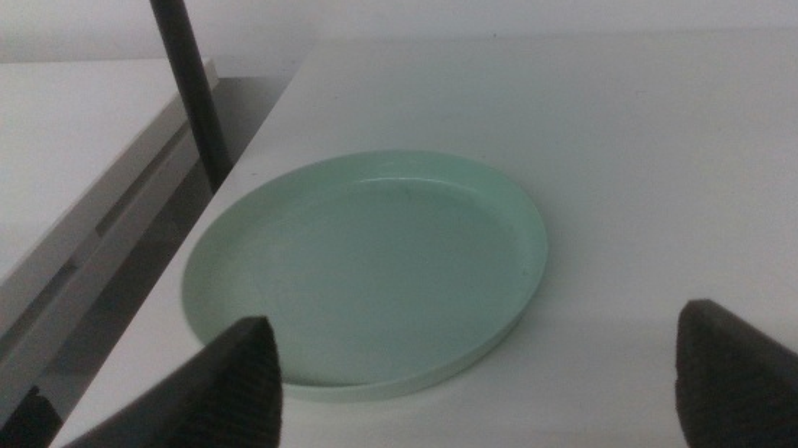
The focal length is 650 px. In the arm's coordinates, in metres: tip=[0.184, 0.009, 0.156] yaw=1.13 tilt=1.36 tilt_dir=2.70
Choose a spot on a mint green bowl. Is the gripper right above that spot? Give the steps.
Mint green bowl: at (367, 268)
Going straight down, the gripper lands: below the picture
Error right in the picture ≈ -0.056 m
Error up in the picture ≈ 0.190 m
Picture right, in the arm's axes = (cos(yaw), sin(yaw)) = (cos(1.13), sin(1.13)) = (0.427, 0.904)
Picture up, in the arm's axes = (-sin(yaw), cos(yaw)) = (-0.904, 0.427)
Move = error right * picture right + error up * picture up = -0.056 * (0.427, 0.904) + 0.190 * (-0.904, 0.427) = (-0.196, 0.031) m
Goal = tip + move = (0.184, 0.009) + (-0.196, 0.031) = (-0.012, 0.040) m
Distance to move = sqrt((-0.196)^2 + 0.031^2) = 0.198 m
Lined up (within 0.02 m)? 0.198 >= 0.02, so no
